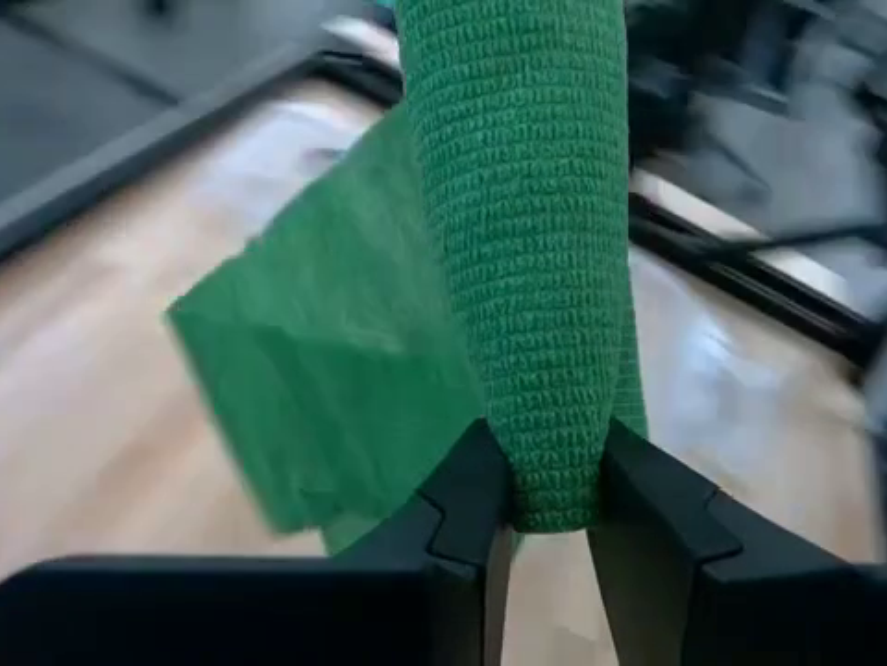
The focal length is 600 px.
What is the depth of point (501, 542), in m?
0.071
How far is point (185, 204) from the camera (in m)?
0.511
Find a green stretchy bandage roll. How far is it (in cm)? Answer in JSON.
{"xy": [510, 61], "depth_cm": 8.6}
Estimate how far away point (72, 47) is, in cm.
184.5
